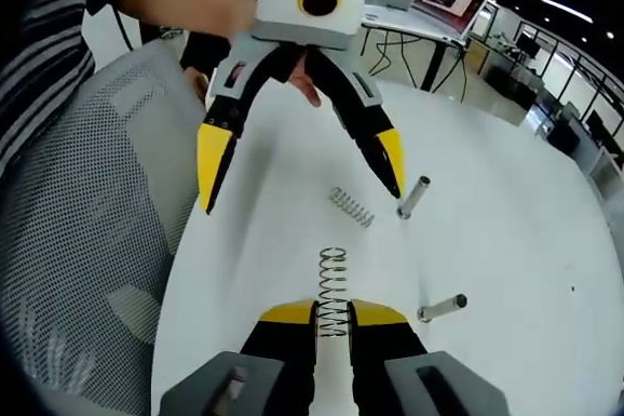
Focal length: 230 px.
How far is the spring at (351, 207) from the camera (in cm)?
25.8
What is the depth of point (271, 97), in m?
0.378
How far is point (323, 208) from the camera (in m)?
0.245
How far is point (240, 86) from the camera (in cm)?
11.7
